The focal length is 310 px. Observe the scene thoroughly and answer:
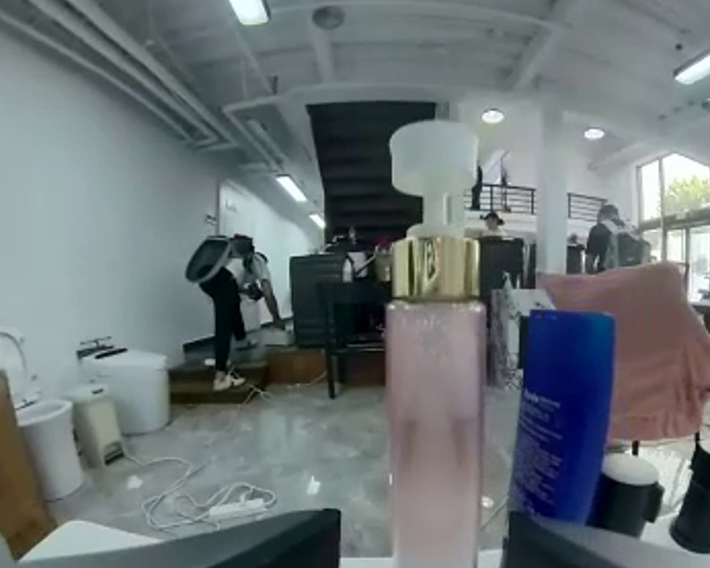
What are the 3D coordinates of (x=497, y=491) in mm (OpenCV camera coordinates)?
(544, 807, 942)

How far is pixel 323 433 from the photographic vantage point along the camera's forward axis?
165.3 cm

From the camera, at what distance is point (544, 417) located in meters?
0.124

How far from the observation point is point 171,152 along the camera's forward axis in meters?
3.264

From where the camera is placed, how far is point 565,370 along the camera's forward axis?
0.385 ft

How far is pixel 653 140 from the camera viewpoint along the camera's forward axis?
257.8 centimetres

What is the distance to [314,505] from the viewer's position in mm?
996

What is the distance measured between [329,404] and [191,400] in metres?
1.183

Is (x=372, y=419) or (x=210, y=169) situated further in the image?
(x=210, y=169)

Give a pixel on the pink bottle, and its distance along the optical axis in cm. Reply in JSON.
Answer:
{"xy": [436, 441], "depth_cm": 10.9}

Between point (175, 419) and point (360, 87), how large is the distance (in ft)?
10.412

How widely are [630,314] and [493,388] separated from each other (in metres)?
1.665

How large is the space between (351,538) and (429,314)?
1063 mm

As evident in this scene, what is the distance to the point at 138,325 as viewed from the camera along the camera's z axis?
263.8 cm

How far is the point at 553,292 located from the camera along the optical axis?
104.2 centimetres

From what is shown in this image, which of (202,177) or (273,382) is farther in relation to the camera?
(202,177)

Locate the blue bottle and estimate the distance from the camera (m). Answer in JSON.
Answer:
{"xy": [567, 409], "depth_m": 0.113}

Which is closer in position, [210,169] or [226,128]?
[226,128]

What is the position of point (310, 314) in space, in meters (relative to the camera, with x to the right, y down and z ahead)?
(-0.424, 0.285, 3.000)
